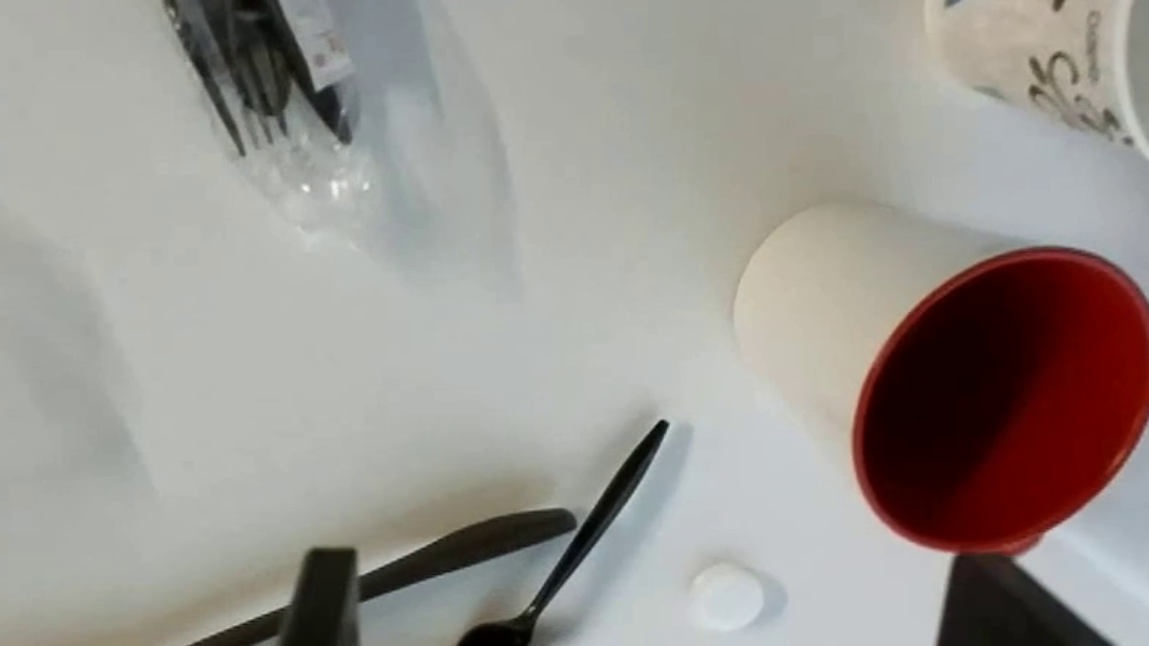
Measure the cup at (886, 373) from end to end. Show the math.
Physical size ≈ 12.3 cm
Endpoints: (739, 340), (1142, 430)
Size in the image = √((1142 − 739)² + (430 − 340)²) = 413 px
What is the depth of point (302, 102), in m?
0.329
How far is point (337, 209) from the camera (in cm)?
35.3
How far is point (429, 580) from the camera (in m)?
0.415
